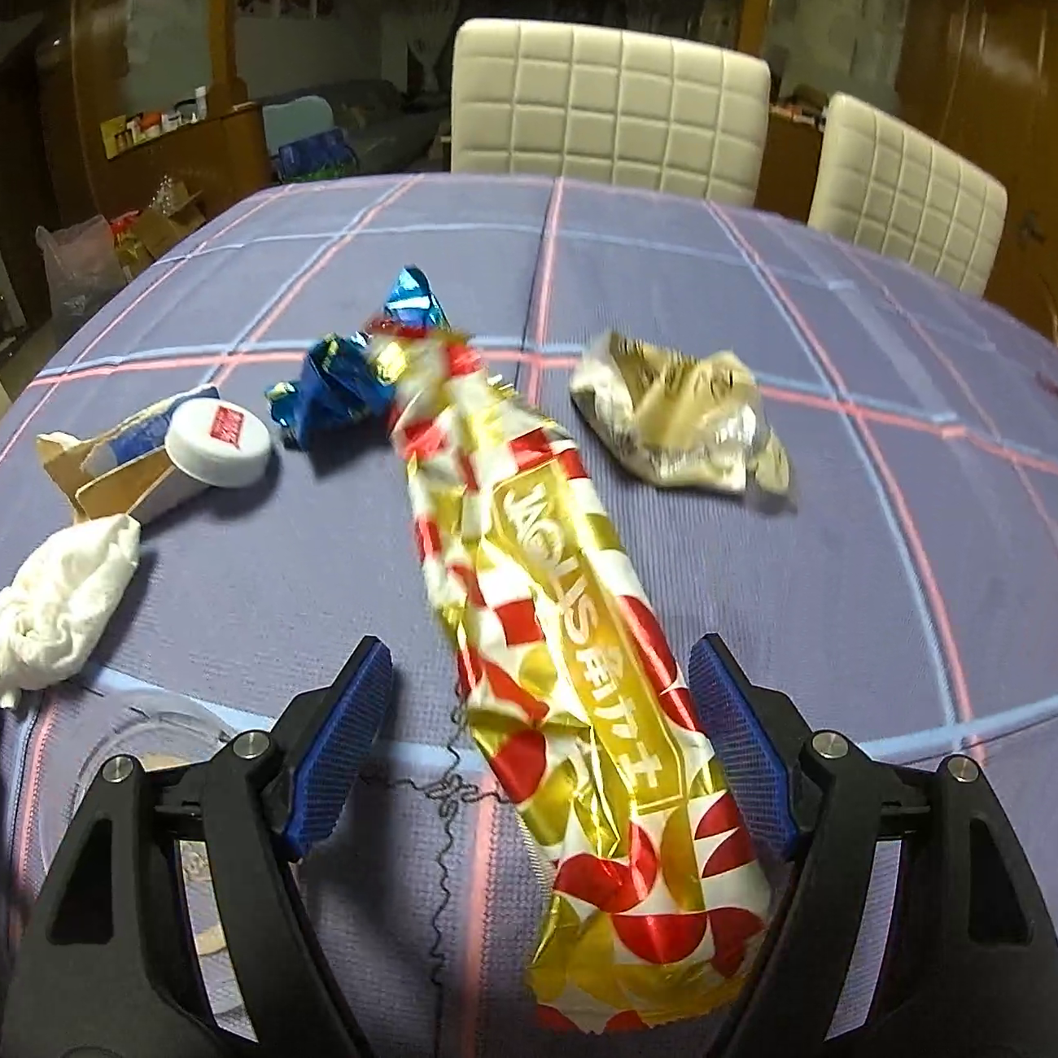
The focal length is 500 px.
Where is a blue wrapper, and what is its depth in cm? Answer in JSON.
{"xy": [339, 387], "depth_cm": 15.4}
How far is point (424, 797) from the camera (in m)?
0.105
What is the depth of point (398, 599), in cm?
13.8
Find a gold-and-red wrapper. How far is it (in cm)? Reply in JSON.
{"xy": [583, 725], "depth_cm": 10.2}
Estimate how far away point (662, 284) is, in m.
0.275
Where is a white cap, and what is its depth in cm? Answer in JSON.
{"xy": [217, 442], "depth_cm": 13.9}
